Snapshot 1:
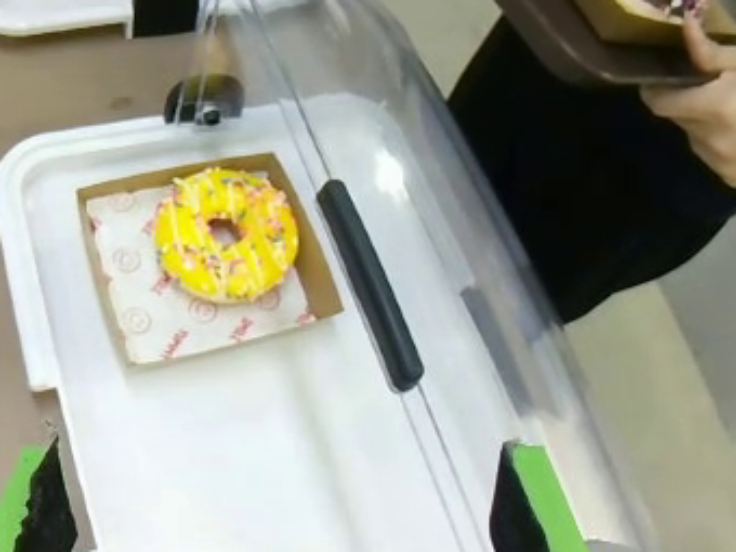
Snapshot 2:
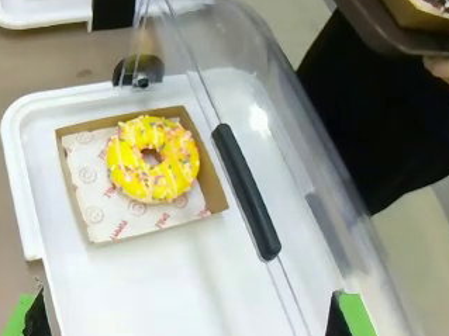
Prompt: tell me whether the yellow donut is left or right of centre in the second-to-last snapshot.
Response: Left.

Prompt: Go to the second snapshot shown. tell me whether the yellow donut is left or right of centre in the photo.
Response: Left.

